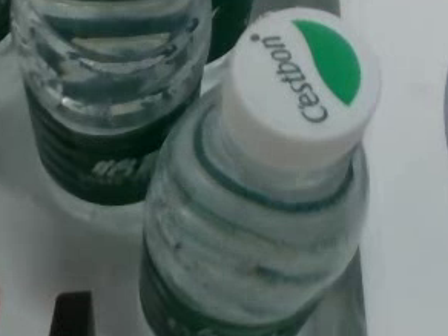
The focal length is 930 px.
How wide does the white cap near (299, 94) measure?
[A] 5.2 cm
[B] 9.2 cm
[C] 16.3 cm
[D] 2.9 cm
[D] 2.9 cm
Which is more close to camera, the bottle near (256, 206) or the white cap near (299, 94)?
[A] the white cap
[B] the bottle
[A] the white cap
